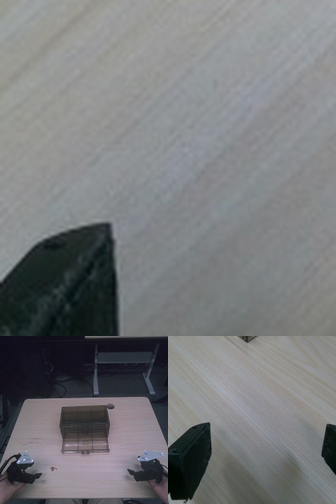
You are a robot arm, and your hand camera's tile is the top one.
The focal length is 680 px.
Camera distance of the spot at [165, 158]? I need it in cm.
14.5

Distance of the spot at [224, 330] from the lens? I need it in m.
0.131

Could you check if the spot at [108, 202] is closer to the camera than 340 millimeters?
Yep

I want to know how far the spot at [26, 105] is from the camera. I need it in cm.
15.5

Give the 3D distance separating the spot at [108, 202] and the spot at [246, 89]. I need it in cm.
3.8

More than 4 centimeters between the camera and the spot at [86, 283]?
Yep

